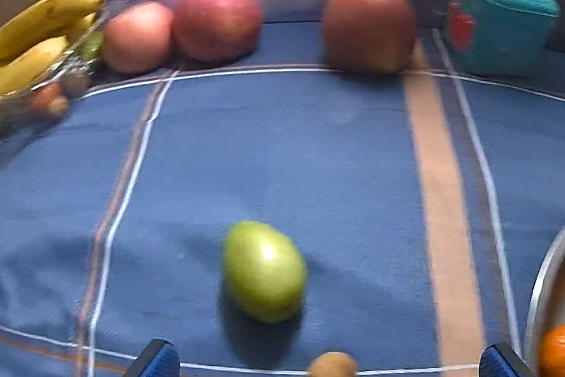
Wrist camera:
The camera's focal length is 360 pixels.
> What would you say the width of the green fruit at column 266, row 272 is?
About 40 mm.
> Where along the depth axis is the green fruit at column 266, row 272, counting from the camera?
About 159 mm.
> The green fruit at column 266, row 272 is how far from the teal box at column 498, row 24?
About 252 mm.
